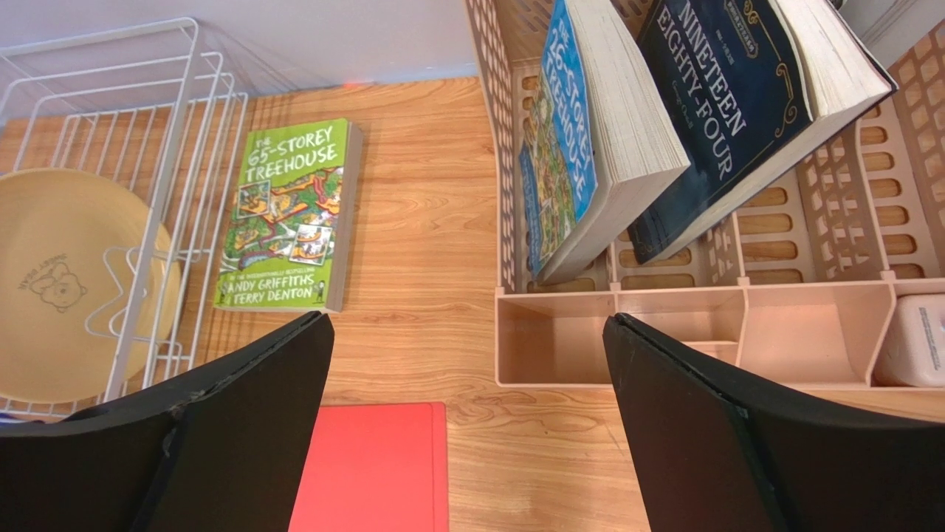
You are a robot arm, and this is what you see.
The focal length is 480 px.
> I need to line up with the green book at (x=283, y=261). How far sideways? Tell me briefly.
Approximately 178 mm to the left.
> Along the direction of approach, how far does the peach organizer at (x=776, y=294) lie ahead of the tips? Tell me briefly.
103 mm forward.
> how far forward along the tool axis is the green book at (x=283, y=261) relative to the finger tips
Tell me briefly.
216 mm or so.
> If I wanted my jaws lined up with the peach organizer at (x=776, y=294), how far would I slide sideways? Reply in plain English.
Roughly 207 mm to the right for the peach organizer at (x=776, y=294).
